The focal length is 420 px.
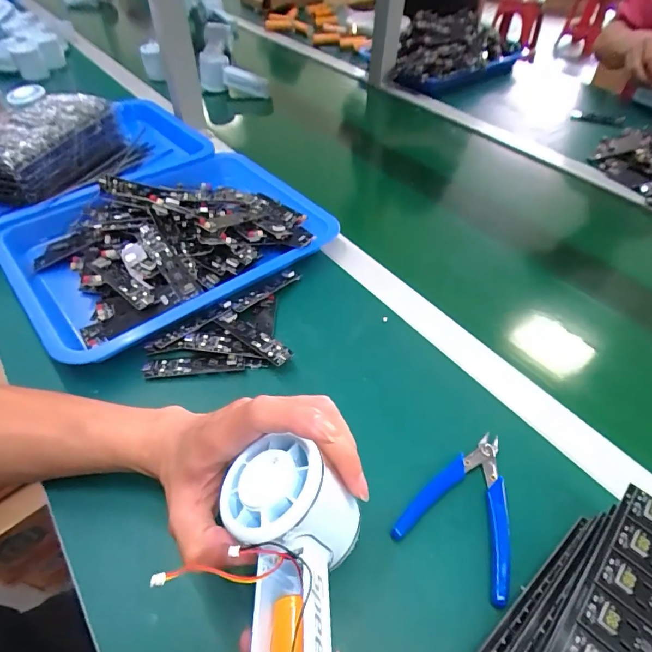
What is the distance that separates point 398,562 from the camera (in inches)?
11.70

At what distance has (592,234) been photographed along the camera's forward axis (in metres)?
1.115

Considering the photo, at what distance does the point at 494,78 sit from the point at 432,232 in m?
0.567

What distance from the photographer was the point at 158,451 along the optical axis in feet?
0.902

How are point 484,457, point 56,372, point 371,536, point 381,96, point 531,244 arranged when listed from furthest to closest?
point 531,244 → point 381,96 → point 56,372 → point 484,457 → point 371,536

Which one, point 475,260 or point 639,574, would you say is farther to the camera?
point 475,260

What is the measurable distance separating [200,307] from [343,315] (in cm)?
14.8

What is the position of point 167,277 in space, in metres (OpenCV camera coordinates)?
(-0.159, -0.048, 0.422)

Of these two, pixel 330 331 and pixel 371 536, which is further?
pixel 330 331

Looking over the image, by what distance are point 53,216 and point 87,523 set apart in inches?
15.12

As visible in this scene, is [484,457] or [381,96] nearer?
[484,457]

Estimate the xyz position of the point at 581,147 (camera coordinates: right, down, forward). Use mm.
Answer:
(515, -359, 845)

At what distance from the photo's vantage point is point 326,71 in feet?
3.488

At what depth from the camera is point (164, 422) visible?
0.288 metres

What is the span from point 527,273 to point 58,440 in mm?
1469

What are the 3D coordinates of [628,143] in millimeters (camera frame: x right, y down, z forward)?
(502, -303, 697)

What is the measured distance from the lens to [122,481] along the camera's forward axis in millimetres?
322

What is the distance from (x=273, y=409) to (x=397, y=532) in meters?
0.161

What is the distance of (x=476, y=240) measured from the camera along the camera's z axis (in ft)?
4.760

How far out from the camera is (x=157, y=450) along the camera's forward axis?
0.275 metres

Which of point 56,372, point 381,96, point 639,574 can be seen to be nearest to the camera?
point 639,574

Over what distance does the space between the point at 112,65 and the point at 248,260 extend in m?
0.931

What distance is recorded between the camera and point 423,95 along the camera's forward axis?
887 millimetres
